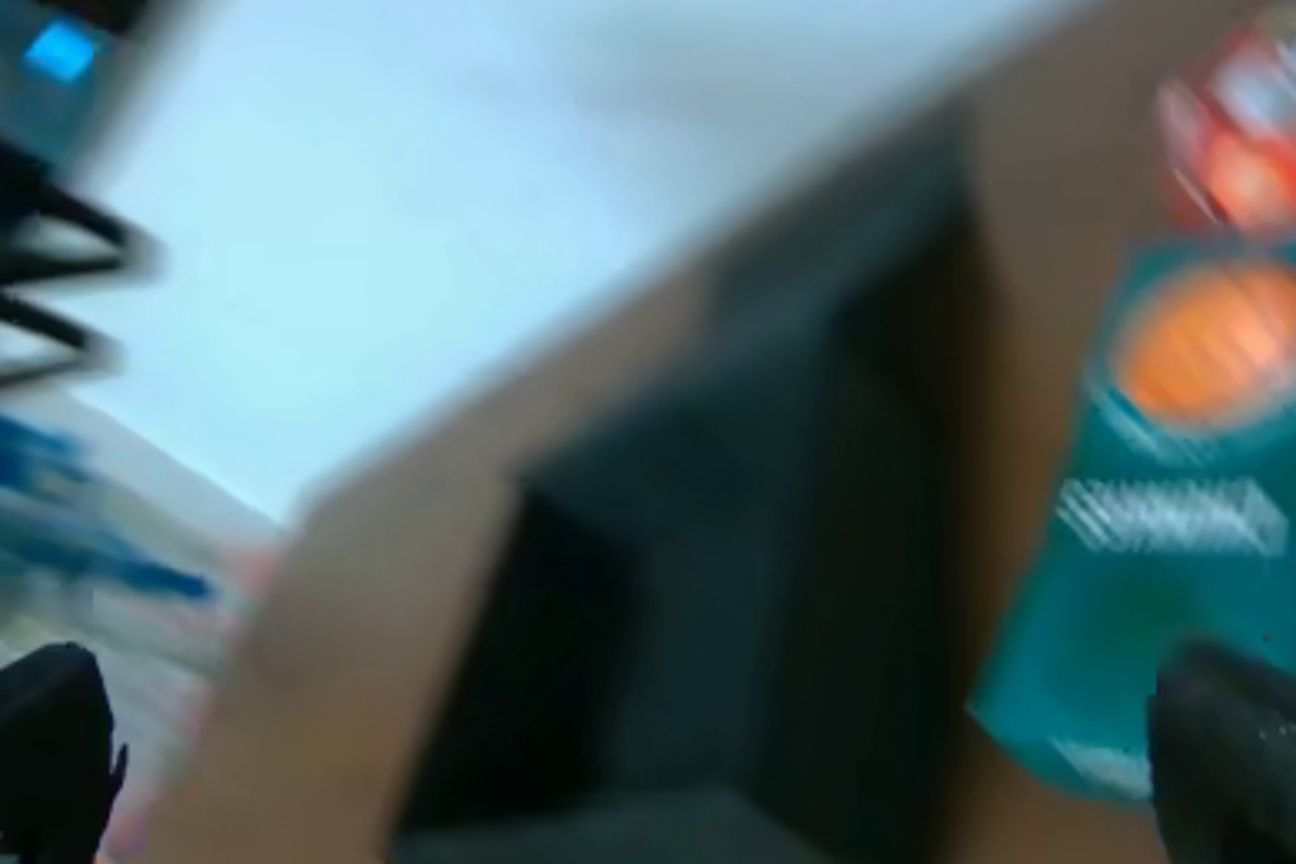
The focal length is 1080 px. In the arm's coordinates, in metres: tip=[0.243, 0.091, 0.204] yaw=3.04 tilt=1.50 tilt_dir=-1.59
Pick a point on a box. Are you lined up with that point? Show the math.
Box: at (1257, 473)
Spot straight below the gripper: below the picture
Gap right in the picture ~ 0.040 m
Gap up in the picture ~ 0.142 m
Picture right, in the arm's axes = (cos(yaw), sin(yaw)) = (cos(3.04), sin(3.04)) = (-0.995, 0.101)
Picture up, in the arm's axes = (-sin(yaw), cos(yaw)) = (-0.101, -0.995)
Move = gap right * picture right + gap up * picture up = 0.040 * (-0.995, 0.101) + 0.142 * (-0.101, -0.995) = (-0.054, -0.137) m
New position = tip + move = (0.243, 0.091) + (-0.054, -0.137) = (0.189, -0.046) m
Length of the move = sqrt((-0.054)**2 + (-0.137)**2) = 0.147 m
Lined up (within 0.02 m)? 0.147 >= 0.02, so no
